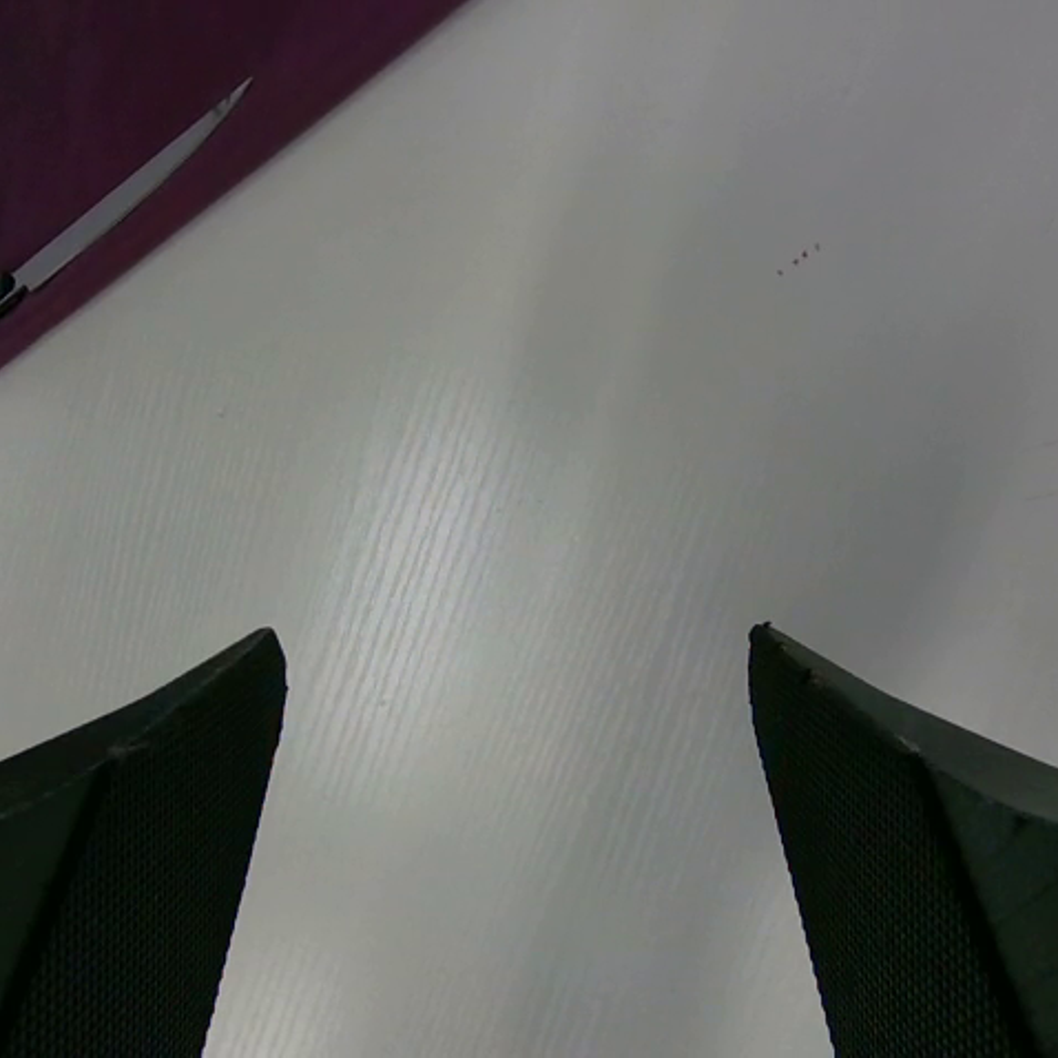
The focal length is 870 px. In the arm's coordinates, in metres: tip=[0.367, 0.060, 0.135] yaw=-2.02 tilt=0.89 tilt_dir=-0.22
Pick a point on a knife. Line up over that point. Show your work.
Knife: pixel (7, 288)
Where the gripper would land: (622, 592)
Error right in the picture ≈ -0.236 m
Error up in the picture ≈ 0.113 m
Picture right, in the arm's axes = (cos(yaw), sin(yaw)) = (cos(-2.02), sin(-2.02)) = (-0.434, -0.901)
Picture up, in the arm's axes = (-sin(yaw), cos(yaw)) = (0.901, -0.434)
Move = error right × picture right + error up × picture up = -0.236 × (-0.434, -0.901) + 0.113 × (0.901, -0.434) = (0.204, 0.164) m
New position = tip + move = (0.367, 0.060) + (0.204, 0.164) = (0.571, 0.224) m
Distance to move = √(0.204² + 0.164²) = 0.262 m
Lined up before moving (within 0.02 m)? 0.262 ≥ 0.02, so no
